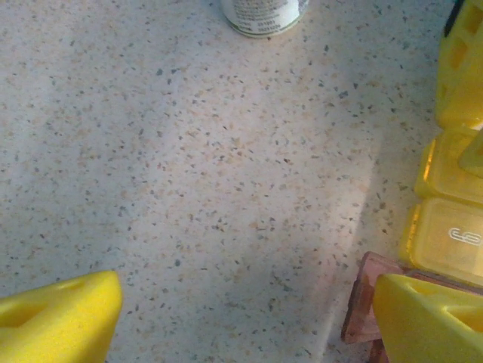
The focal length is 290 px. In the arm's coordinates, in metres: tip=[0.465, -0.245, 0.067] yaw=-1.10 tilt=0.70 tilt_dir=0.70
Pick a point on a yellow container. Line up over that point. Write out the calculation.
Yellow container: at (453, 234)
Where the gripper would land: (266, 273)
Error right in the image ≈ 0.074 m
Error up in the image ≈ 0.017 m
Image right, in the arm's axes = (cos(yaw), sin(yaw)) = (cos(-1.10), sin(-1.10)) = (0.454, -0.891)
Image up, in the arm's axes = (-sin(yaw), cos(yaw)) = (0.891, 0.454)
Move = error right * image right + error up * image up = 0.074 * (0.454, -0.891) + 0.017 * (0.891, 0.454) = (0.049, -0.058) m
Target = tip + move = (0.465, -0.245) + (0.049, -0.058) = (0.514, -0.303) m
Distance to move = sqrt(0.049^2 + (-0.058)^2) = 0.076 m
Lined up before moving (within 0.02 m)? 0.076 >= 0.02, so no
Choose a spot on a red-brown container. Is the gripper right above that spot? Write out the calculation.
Red-brown container: at (364, 299)
Where the gripper would land: (266, 273)
Error right in the image ≈ 0.040 m
Error up in the image ≈ -0.007 m
Image right, in the arm's axes = (cos(yaw), sin(yaw)) = (cos(-1.10), sin(-1.10)) = (0.454, -0.891)
Image up, in the arm's axes = (-sin(yaw), cos(yaw)) = (0.891, 0.454)
Move = error right * image right + error up * image up = 0.040 * (0.454, -0.891) + (-0.007) * (0.891, 0.454) = (0.012, -0.039) m
Target = tip + move = (0.465, -0.245) + (0.012, -0.039) = (0.477, -0.284) m
Distance to move = sqrt(0.012^2 + (-0.039)^2) = 0.041 m
Lined up (within 0.02 m)? 0.041 >= 0.02, so no
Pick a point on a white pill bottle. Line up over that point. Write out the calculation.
White pill bottle: at (264, 15)
Where the gripper would land: (266, 273)
Error right in the image ≈ 0.004 m
Error up in the image ≈ 0.125 m
Image right, in the arm's axes = (cos(yaw), sin(yaw)) = (cos(-1.10), sin(-1.10)) = (0.454, -0.891)
Image up, in the arm's axes = (-sin(yaw), cos(yaw)) = (0.891, 0.454)
Move = error right * image right + error up * image up = 0.004 * (0.454, -0.891) + 0.125 * (0.891, 0.454) = (0.113, 0.053) m
Target = tip + move = (0.465, -0.245) + (0.113, 0.053) = (0.578, -0.192) m
Distance to move = sqrt(0.113^2 + 0.053^2) = 0.125 m
Lined up before moving (within 0.02 m)? 0.125 >= 0.02, so no
